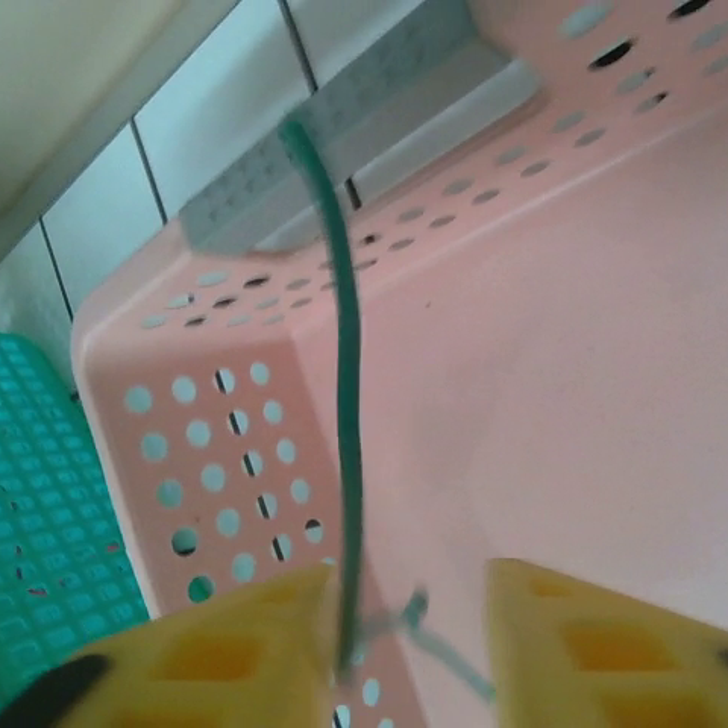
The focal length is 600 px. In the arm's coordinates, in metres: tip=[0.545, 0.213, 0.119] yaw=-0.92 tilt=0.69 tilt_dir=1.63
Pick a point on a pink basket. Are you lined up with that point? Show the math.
Pink basket: at (622, 299)
Going straight down, the gripper lands at: (598, 459)
Error right in the image ≈ 0.006 m
Error up in the image ≈ 0.046 m
Image right, in the arm's axes = (cos(yaw), sin(yaw)) = (cos(-0.92), sin(-0.92)) = (0.606, -0.796)
Image up, in the arm's axes = (-sin(yaw), cos(yaw)) = (0.796, 0.606)
Move = error right × image right + error up × image up = 0.006 × (0.606, -0.796) + 0.046 × (0.796, 0.606) = (0.040, 0.023) m
Target = tip + move = (0.545, 0.213) + (0.040, 0.023) = (0.585, 0.236) m
Length of the move = √(0.040² + 0.023²) = 0.046 m
Lined up (within 0.02 m)? 0.046 ≥ 0.02, so no
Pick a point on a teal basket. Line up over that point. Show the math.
Teal basket: at (23, 575)
Going straight down, the gripper lands at: (598, 459)
Error right in the image ≈ -0.197 m
Error up in the image ≈ -0.055 m
Image right, in the arm's axes = (cos(yaw), sin(yaw)) = (cos(-0.92), sin(-0.92)) = (0.606, -0.796)
Image up, in the arm's axes = (-sin(yaw), cos(yaw)) = (0.796, 0.606)
Move = error right × image right + error up × image up = -0.197 × (0.606, -0.796) + (-0.055) × (0.796, 0.606) = (-0.163, 0.123) m
Target = tip + move = (0.545, 0.213) + (-0.163, 0.123) = (0.382, 0.336) m
Length of the move = √((-0.163)² + 0.123²) = 0.204 m
Lined up before the move (within 0.02 m)? 0.204 ≥ 0.02, so no
